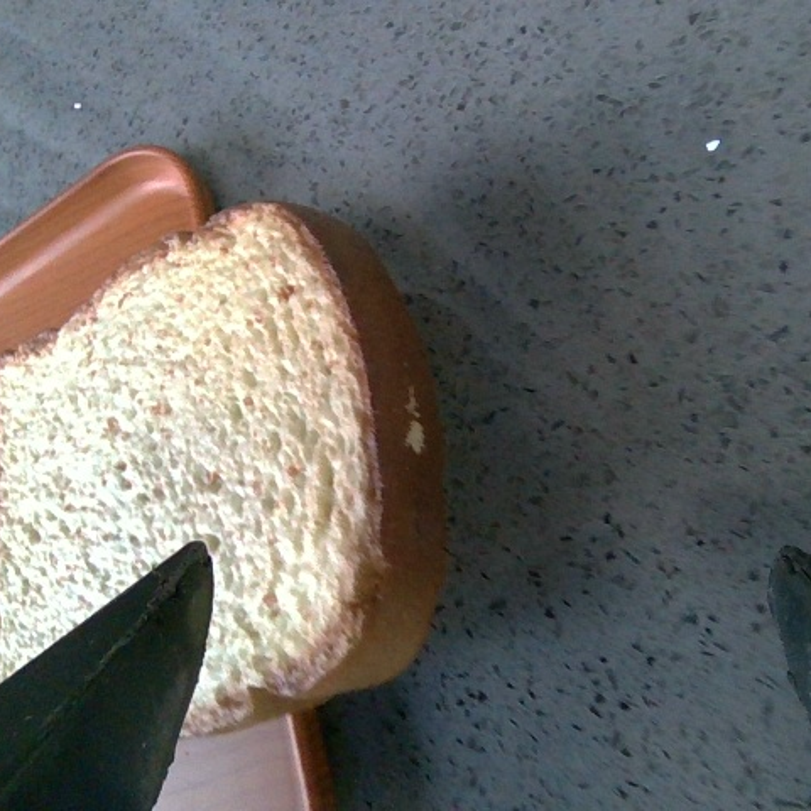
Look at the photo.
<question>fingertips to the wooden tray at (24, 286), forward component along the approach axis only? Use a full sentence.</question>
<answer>The fingertips would draw level with the wooden tray at (24, 286) after a forward move of 14.6 centimeters.</answer>
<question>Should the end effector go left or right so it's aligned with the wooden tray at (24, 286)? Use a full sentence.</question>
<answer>To line up with the wooden tray at (24, 286), the gripper must shift left.</answer>
